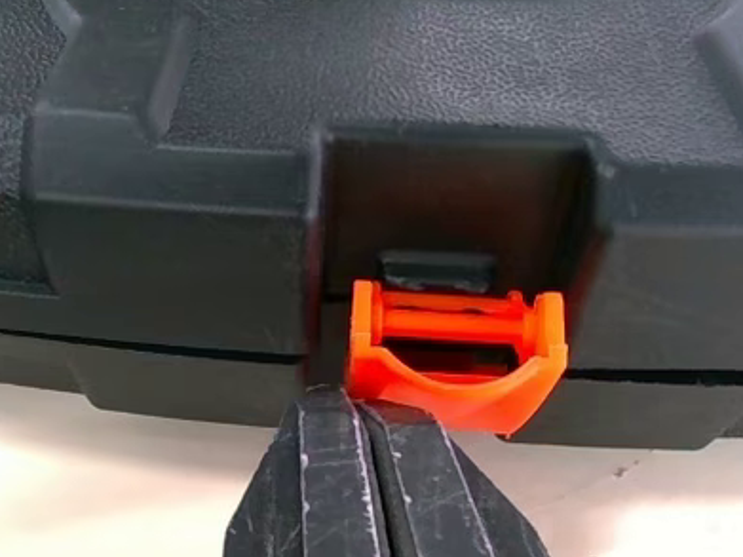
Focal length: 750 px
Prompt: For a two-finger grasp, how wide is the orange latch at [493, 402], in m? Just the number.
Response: 0.018

